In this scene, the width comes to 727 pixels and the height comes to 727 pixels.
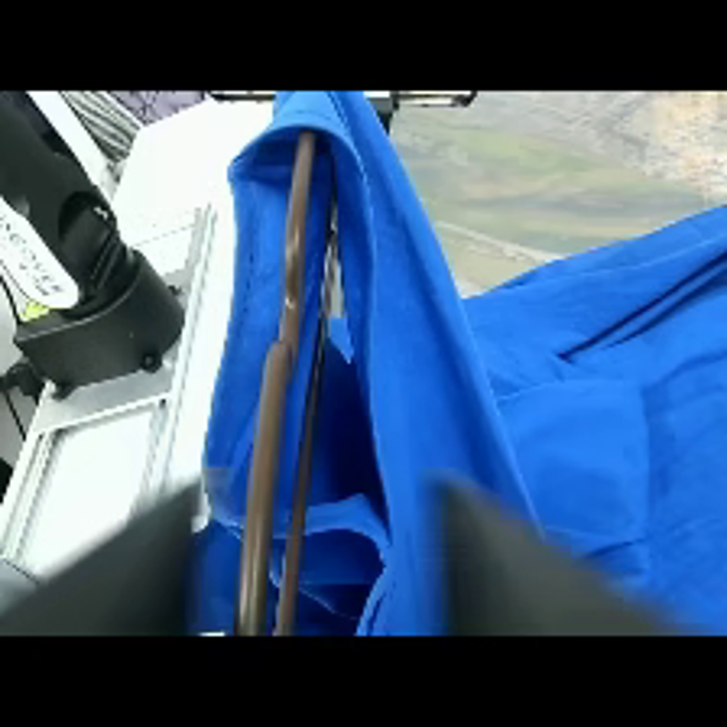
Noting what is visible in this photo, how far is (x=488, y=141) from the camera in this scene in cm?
76.9

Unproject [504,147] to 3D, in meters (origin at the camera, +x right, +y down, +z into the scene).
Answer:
(0.191, -0.256, 0.749)

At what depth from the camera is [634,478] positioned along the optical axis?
448 millimetres

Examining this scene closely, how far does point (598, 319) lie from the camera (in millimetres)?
543

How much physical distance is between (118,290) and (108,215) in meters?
0.07

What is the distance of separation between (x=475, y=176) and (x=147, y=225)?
1.356ft

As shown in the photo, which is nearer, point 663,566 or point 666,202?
point 663,566

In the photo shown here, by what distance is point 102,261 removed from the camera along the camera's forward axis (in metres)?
0.68

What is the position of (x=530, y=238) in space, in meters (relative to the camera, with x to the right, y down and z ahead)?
(0.187, -0.142, 0.645)

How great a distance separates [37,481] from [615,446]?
501 mm

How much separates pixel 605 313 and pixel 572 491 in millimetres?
161

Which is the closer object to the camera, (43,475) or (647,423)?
(647,423)

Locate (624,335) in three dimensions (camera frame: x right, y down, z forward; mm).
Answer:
(223, -48, 536)

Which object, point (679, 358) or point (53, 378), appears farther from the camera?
point (53, 378)

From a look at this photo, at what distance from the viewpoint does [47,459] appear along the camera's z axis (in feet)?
2.33

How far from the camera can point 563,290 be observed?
22.08 inches

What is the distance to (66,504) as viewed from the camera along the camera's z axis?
65.6 cm

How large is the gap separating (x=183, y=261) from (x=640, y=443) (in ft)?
1.77

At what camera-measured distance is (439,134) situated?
816 millimetres

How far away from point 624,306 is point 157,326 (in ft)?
1.37

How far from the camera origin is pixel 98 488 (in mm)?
651
